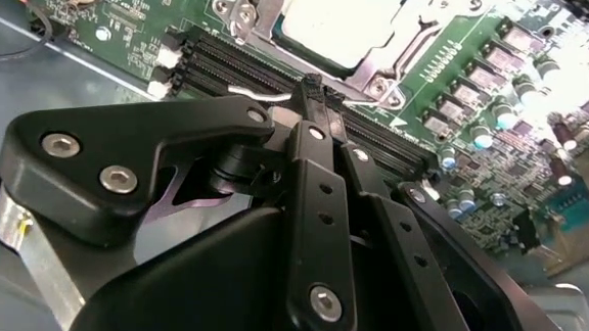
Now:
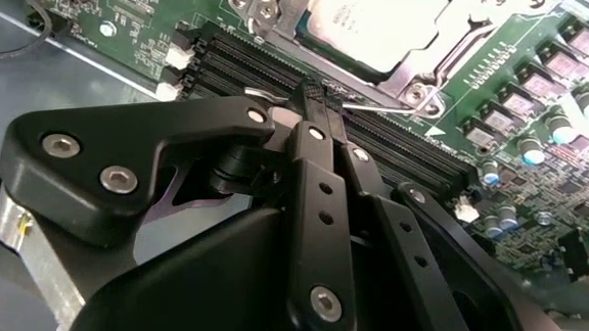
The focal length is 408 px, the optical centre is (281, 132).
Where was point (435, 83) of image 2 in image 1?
[394, 77]
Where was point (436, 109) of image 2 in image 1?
[397, 101]
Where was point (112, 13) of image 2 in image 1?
[107, 20]
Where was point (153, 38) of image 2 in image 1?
[145, 41]
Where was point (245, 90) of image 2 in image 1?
[229, 88]
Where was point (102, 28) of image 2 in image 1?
[98, 33]
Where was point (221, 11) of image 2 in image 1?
[206, 17]
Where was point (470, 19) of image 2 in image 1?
[421, 20]
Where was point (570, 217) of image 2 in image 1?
[520, 197]
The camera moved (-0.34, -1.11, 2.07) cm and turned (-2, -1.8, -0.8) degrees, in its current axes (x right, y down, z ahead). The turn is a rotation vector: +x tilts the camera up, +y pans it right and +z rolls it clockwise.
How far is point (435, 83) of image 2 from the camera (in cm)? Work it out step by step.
In image 1: (394, 77)
Lens distortion: small
With the camera's turn undone = (394, 77) rotated by (2, 1.8, 0.8) degrees = (409, 64)
Parallax in x = 409 - 435 = -26 px
Pixels from centre = 409 - 281 = 128 px
Depth = (focal length * move right - pixels from centre * move ahead) / parallax = (408 * (-0.34) - 128 * 2.07) / (-26) = (-138.72 - 264.96) / (-26) = -403.68 / (-26) = 15.5 cm
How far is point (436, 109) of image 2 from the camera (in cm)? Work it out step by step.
In image 1: (397, 101)
Lens distortion: small
With the camera's turn undone = (397, 101) rotated by (2, 1.8, 0.8) degrees = (412, 88)
Parallax in x = 412 - 436 = -24 px
Pixels from centre = 412 - 281 = 131 px
Depth = (focal length * move right - pixels from centre * move ahead) / parallax = (408 * (-0.34) - 131 * 2.07) / (-24) = (-138.72 - 271.17) / (-24) = -409.89 / (-24) = 17.1 cm
